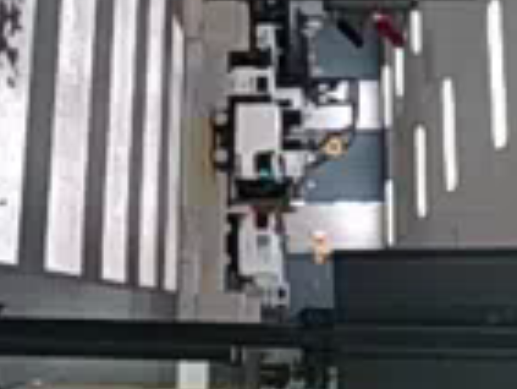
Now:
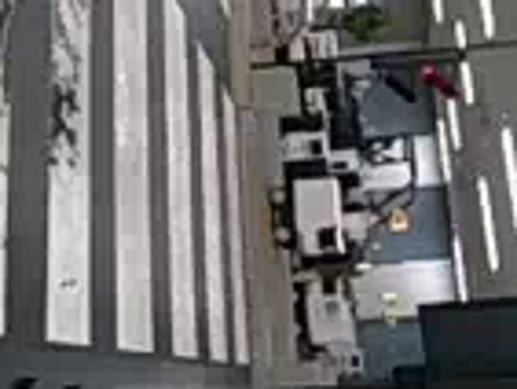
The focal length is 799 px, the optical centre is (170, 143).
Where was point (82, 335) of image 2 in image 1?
[10, 254]
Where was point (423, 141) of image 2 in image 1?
[368, 85]
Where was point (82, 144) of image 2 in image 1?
[23, 65]
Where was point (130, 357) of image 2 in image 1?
[57, 278]
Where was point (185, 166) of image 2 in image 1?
[128, 93]
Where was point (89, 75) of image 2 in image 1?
out of view
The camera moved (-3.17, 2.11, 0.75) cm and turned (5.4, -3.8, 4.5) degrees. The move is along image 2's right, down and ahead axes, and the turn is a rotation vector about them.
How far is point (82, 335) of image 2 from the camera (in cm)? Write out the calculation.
In image 1: (10, 254)
Lens distortion: small
Corrected for the turn = (10, 254) rotated by (-5.4, 3.8, -4.5) degrees = (74, 341)
Disparity in x = 74 - 82 = -8 px, too small to triangulate
Estimated depth ~ 299.3 cm
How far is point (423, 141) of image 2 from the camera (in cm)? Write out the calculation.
In image 1: (368, 85)
Lens distortion: small
Corrected for the turn = (368, 85) rotated by (-5.4, 3.8, -4.5) degrees = (422, 142)
Disparity in x = 422 - 423 = -1 px, too small to triangulate
Estimated depth ~ 938.7 cm
